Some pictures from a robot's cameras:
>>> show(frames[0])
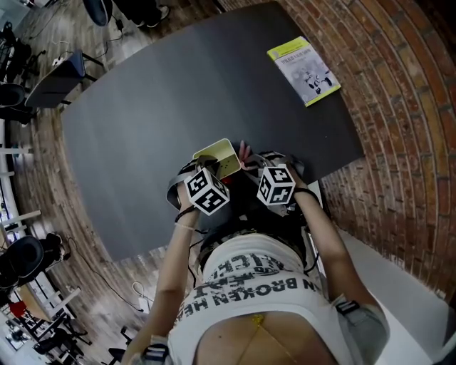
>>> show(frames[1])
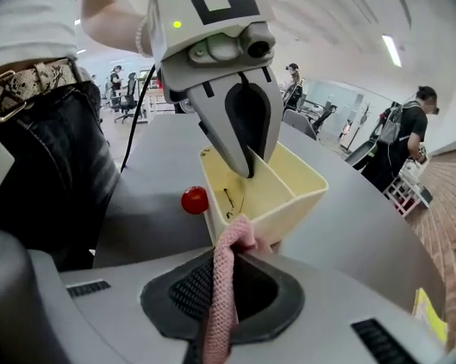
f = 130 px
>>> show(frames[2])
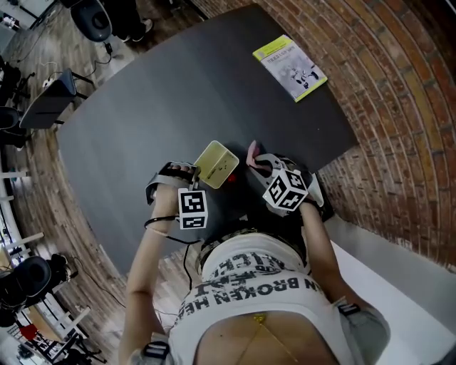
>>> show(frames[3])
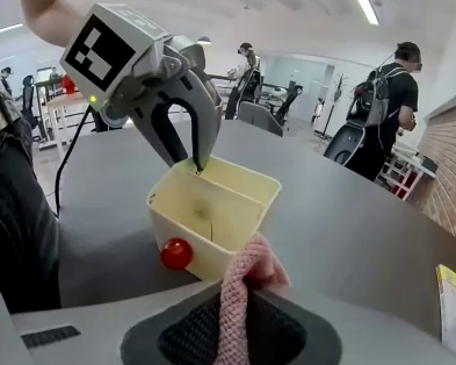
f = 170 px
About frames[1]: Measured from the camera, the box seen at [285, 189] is nine centimetres away.
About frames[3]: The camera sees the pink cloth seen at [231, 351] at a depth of seven centimetres.
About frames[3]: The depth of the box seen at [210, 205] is twenty-one centimetres.
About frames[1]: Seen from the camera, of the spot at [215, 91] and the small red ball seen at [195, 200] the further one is the small red ball seen at [195, 200].
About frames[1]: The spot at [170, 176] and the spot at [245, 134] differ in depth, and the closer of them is the spot at [245, 134].
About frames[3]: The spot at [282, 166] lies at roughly fifty centimetres from the camera.
